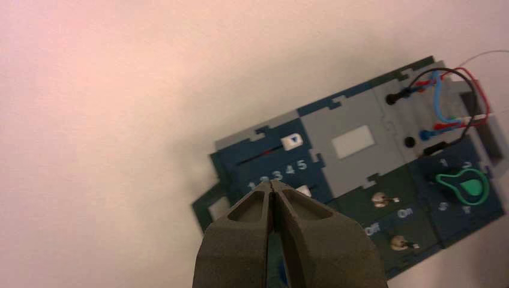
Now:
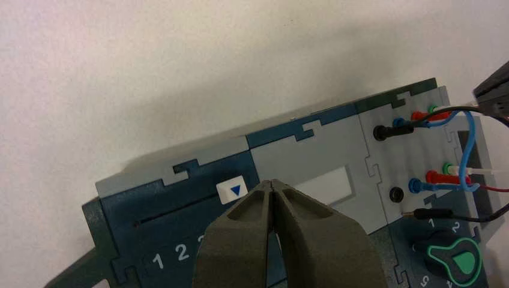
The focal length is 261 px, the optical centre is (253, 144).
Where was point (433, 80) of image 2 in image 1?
[431, 57]
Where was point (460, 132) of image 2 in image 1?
[461, 93]
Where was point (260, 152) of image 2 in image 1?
[307, 118]
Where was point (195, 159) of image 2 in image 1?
[268, 125]
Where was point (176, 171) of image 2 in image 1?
[257, 133]
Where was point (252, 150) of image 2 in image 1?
[301, 118]
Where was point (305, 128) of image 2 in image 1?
[334, 101]
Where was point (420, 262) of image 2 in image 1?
[437, 192]
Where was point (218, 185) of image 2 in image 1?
[282, 138]
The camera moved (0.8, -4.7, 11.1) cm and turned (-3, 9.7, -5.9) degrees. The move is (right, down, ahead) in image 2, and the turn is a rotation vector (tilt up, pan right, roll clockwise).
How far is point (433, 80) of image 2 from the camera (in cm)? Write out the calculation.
Same point in image 1: (431, 57)
Lens distortion: small
With the camera's turn undone = (431, 57) rotated by (3, -9.7, 5.9) degrees = (382, 66)
Shift in x = 382 - 433 = -51 px
Pixels from centre = 382 - 253 = 129 px
Depth = (focal length · move right - pixels from centre · move ahead) / shift = (261 · 0.8 - 129 · 11.1) / (-51) = (208.8 - 1431.9) / (-51) = -1223.1 / (-51) = 24.0 cm
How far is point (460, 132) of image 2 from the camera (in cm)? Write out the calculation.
Same point in image 1: (461, 93)
Lens distortion: small
With the camera's turn undone = (461, 93) rotated by (3, -9.7, 5.9) degrees = (402, 103)
Shift in x = 402 - 460 = -58 px
Pixels from centre = 402 - 253 = 149 px
Depth = (focal length · move right - pixels from centre · move ahead) / shift = (261 · 0.8 - 149 · 11.1) / (-58) = (208.8 - 1653.9) / (-58) = -1445.1 / (-58) = 24.9 cm
